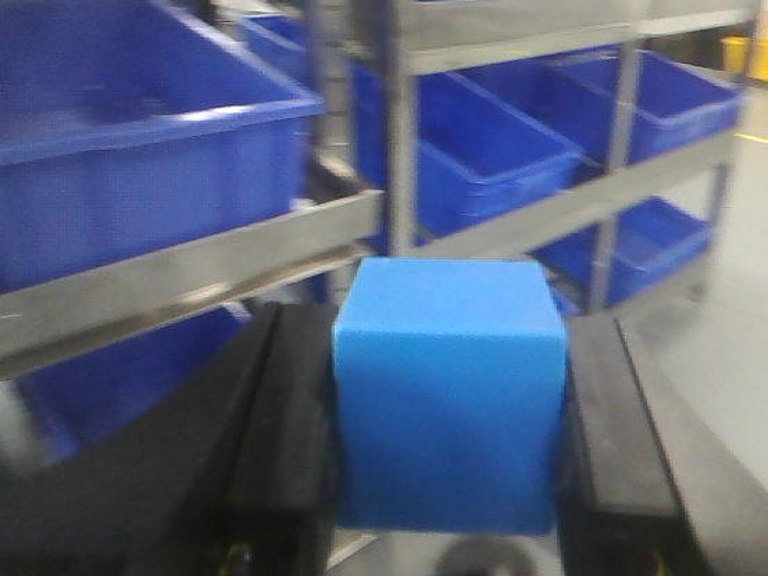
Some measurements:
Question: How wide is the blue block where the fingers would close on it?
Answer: ~3.1 centimetres

